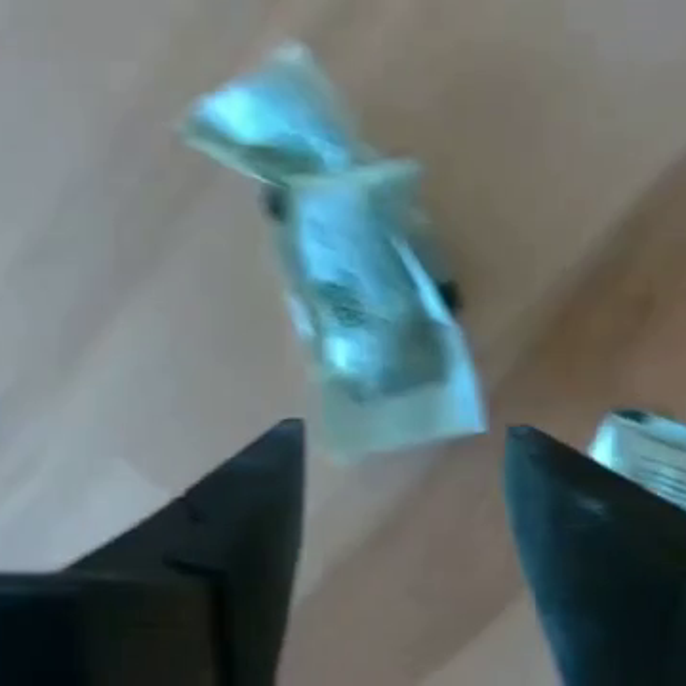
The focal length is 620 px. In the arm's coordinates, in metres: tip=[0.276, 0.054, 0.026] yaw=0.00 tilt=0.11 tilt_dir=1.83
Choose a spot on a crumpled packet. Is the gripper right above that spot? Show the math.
Crumpled packet: pixel (349, 334)
Going straight down, the gripper lands at: (407, 407)
Gap right in the image ≈ -0.012 m
Gap up in the image ≈ 0.017 m
Image right, in the arm's axes = (cos(yaw), sin(yaw)) = (cos(0.00), sin(0.00)) = (1.000, 0.000)
Image up, in the arm's axes = (-sin(yaw), cos(yaw)) = (0.000, 1.000)
Move = gap right × image right + gap up × image up = -0.012 × (1.000, 0.000) + 0.017 × (0.000, 1.000) = (-0.012, 0.017) m
Goal = tip + move = (0.276, 0.054) + (-0.012, 0.017) = (0.264, 0.071) m
Length of the move = √((-0.012)² + 0.017²) = 0.021 m
Lined up (within 0.02 m)? 0.021 ≥ 0.02, so no
